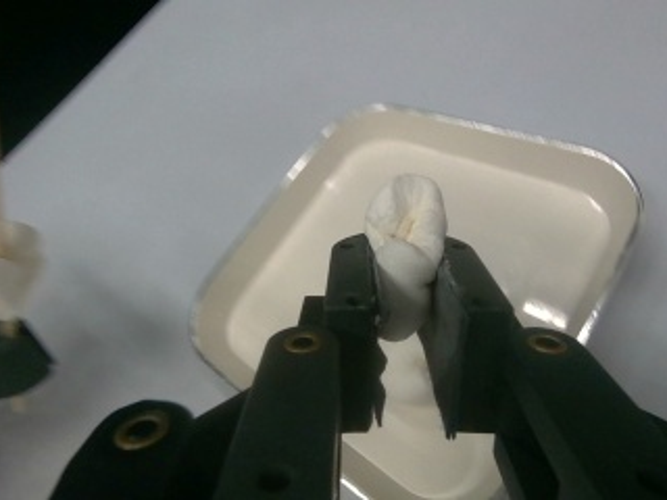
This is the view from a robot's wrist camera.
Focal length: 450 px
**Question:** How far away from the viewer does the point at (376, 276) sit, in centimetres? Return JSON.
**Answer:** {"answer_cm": 9.7}

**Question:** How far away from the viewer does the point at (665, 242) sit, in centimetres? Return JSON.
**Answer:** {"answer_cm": 16.0}

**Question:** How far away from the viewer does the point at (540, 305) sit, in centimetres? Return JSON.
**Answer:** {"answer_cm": 16.5}

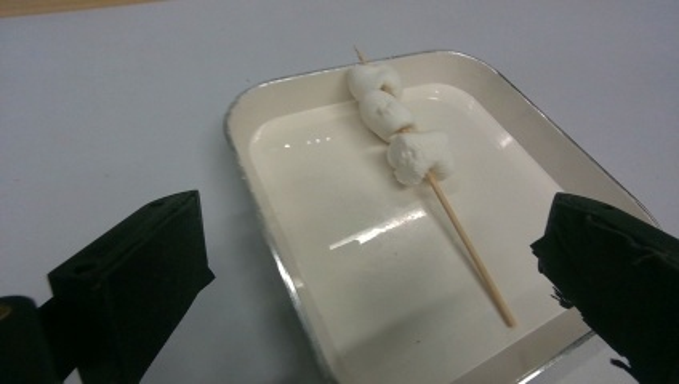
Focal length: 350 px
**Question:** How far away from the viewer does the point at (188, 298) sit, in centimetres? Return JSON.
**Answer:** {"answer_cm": 8.4}

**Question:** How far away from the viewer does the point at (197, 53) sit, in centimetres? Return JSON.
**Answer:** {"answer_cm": 20.0}

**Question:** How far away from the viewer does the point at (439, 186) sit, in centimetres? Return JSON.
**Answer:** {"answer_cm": 15.9}

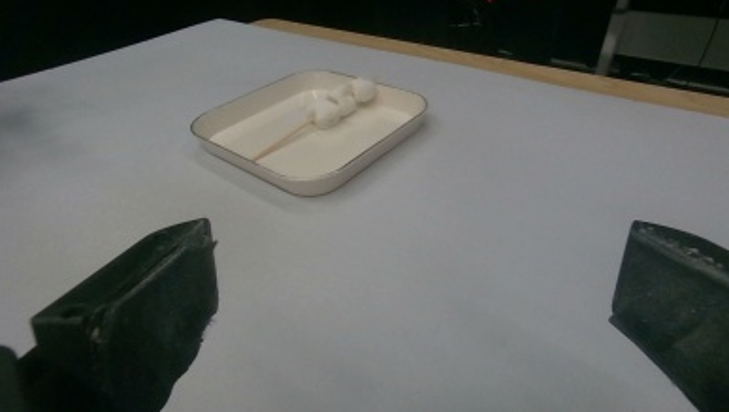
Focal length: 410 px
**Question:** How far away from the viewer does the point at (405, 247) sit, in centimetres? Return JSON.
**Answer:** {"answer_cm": 22.9}

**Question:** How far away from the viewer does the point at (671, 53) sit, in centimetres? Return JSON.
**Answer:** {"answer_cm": 136.8}

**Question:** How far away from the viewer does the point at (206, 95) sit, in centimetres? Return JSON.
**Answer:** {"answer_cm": 42.0}

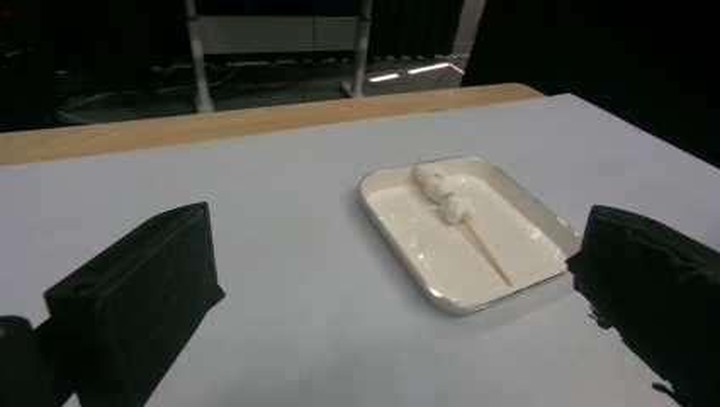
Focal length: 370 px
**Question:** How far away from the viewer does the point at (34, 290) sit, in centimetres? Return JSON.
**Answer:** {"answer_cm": 22.3}

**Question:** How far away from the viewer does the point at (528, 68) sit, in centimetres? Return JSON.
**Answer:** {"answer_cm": 111.1}

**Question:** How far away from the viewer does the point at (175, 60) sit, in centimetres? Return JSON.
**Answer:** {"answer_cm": 165.0}

